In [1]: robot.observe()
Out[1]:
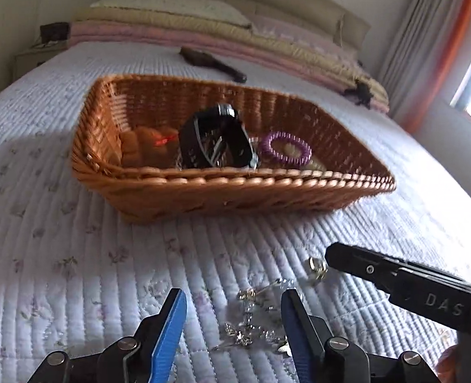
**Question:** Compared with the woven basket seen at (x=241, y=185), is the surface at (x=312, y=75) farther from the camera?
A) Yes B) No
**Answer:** A

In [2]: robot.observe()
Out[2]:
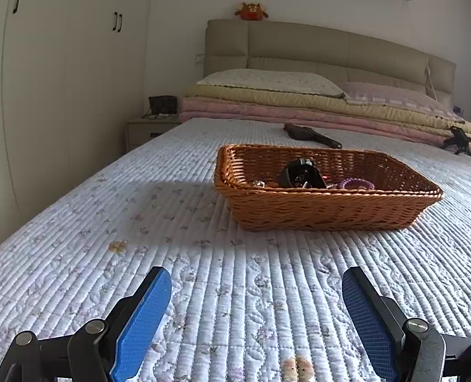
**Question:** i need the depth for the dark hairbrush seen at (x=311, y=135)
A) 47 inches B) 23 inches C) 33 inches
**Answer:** C

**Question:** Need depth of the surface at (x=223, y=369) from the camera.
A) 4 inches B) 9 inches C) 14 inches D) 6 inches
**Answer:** D

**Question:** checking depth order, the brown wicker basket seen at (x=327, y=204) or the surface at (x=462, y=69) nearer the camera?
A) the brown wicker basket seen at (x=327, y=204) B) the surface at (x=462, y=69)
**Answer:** A

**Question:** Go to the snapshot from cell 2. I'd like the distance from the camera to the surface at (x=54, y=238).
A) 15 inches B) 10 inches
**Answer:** B

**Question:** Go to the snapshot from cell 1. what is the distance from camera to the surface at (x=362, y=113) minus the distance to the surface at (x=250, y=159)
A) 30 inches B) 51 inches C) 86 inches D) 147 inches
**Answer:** A

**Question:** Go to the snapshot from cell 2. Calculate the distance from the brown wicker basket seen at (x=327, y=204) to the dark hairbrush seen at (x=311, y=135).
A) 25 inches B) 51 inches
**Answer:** A

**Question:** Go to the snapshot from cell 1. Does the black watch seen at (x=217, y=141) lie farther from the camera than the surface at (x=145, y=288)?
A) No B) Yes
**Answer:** B

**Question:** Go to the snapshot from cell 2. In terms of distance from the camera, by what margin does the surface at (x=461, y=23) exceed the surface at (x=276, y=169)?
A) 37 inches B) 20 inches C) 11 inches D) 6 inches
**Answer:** A

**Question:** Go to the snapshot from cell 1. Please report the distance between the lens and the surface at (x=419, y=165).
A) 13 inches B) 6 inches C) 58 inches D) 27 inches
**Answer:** D

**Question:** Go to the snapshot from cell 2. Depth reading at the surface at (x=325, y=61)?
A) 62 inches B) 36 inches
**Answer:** A

